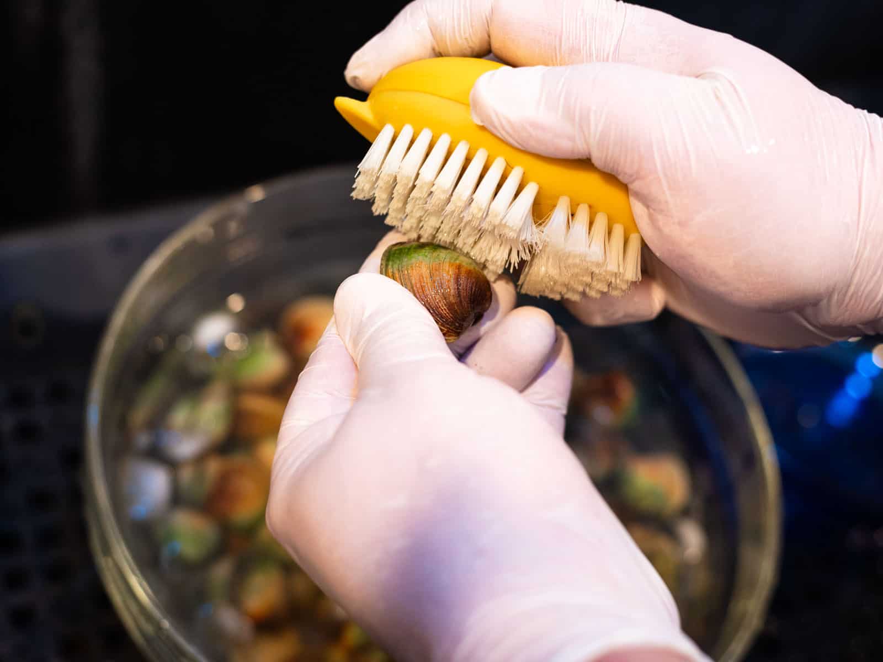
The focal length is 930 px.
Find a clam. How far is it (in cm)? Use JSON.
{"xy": [440, 283], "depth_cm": 22.7}
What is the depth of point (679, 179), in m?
0.221
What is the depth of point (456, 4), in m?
0.237
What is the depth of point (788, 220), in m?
0.223
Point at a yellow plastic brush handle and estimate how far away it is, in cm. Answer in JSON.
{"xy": [451, 116], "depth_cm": 22.1}
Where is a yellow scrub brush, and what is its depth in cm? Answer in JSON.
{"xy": [488, 187], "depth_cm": 22.0}
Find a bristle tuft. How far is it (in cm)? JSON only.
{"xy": [442, 192], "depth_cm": 21.8}
